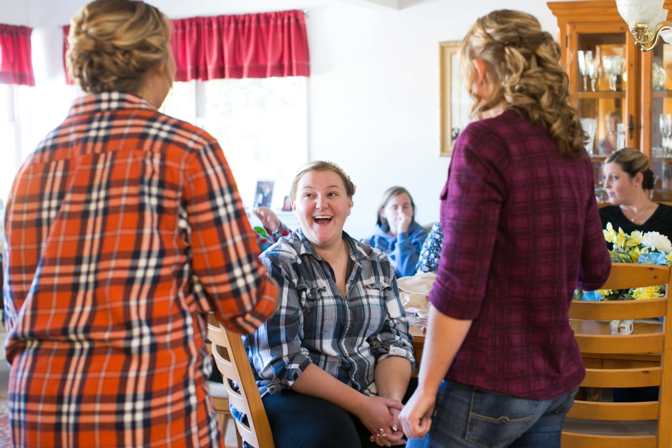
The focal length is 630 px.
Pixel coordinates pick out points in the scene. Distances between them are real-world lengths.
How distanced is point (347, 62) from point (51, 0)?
2485 millimetres

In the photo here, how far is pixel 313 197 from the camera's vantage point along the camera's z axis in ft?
6.39

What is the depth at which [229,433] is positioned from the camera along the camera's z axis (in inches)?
116

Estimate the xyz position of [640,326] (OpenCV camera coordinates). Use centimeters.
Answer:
(93, 31, 192)

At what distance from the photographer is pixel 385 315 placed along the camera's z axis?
1888mm

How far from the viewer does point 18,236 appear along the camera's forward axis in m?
0.95

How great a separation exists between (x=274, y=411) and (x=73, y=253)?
890 millimetres

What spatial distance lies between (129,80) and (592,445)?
127 centimetres

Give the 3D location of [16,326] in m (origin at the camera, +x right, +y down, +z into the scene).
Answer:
(-0.46, 0.15, 0.91)

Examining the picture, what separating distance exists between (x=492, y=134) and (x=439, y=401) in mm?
451

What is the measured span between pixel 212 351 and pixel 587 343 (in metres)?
0.94

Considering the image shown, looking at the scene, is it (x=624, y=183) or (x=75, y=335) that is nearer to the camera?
(x=75, y=335)

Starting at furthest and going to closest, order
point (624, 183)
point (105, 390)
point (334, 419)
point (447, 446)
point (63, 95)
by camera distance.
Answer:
point (63, 95) > point (624, 183) > point (334, 419) > point (447, 446) > point (105, 390)

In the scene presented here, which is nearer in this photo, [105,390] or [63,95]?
[105,390]

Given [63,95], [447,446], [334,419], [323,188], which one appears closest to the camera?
[447,446]

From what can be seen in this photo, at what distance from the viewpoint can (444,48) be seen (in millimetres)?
4262

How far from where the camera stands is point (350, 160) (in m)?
4.55

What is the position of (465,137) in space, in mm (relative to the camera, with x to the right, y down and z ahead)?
(206, -137, 1005)

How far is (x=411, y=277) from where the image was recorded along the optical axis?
2375 mm

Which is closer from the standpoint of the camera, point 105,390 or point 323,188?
point 105,390

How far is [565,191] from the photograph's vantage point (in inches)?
39.9

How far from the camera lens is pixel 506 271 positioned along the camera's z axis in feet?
3.32

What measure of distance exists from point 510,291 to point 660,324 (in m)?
1.20
